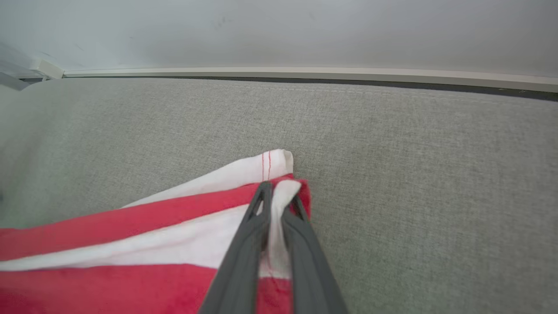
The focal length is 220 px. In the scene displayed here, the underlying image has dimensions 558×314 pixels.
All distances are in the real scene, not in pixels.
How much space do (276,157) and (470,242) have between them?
110 mm

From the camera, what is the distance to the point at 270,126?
155mm

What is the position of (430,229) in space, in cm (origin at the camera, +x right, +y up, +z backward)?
(7.2, -2.7, -10.1)

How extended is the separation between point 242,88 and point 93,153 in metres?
0.198

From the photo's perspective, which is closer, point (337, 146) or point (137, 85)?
point (337, 146)

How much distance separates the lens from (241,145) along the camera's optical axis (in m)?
0.159

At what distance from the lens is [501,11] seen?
0.254 m

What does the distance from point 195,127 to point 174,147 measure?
2.6cm

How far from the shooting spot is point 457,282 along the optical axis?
91mm

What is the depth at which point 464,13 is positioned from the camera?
0.897 ft

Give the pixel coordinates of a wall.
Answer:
[279, 30]

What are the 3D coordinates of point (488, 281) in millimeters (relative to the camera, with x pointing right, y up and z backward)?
(89, -46, -87)

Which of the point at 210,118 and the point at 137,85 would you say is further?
the point at 137,85

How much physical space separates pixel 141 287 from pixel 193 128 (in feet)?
0.410

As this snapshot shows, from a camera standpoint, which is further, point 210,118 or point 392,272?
point 210,118

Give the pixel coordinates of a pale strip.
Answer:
[305,72]

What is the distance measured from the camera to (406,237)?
0.103 m

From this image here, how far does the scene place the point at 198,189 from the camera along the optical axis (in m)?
0.160

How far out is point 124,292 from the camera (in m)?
0.150
